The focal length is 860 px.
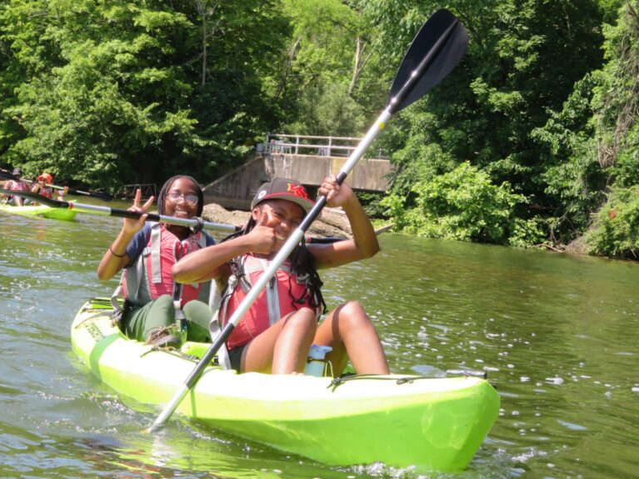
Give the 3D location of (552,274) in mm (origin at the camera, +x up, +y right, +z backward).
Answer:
(-578, 3851, -14427)

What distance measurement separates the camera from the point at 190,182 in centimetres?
593

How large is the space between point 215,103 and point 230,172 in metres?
2.26

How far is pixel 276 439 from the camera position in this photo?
411cm

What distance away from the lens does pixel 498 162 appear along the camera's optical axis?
22.6 metres

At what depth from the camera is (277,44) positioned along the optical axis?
29200 millimetres

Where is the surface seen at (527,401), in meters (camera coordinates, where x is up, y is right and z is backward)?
(-1.04, 1.34, -5.61)

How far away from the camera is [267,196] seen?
4.51 meters

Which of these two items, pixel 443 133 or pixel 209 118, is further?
pixel 209 118

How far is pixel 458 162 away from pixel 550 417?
18.6 meters

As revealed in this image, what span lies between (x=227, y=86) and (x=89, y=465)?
25124 millimetres

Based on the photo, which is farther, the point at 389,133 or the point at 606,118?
the point at 389,133

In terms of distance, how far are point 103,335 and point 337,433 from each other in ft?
7.89

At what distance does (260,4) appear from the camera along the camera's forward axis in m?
28.0

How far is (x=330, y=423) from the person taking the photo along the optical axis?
3.86 m

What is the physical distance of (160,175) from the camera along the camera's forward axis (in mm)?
29185

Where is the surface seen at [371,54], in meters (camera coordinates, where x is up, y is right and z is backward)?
(8.12, 2.26, -37.99)

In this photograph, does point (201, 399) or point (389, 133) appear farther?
point (389, 133)

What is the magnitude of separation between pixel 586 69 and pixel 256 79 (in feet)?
35.0

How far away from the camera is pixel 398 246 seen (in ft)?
58.4

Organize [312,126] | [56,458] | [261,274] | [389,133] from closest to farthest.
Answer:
[56,458]
[261,274]
[389,133]
[312,126]

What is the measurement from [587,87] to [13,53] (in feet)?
68.8

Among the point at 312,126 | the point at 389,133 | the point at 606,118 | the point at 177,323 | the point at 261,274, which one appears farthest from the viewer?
the point at 312,126
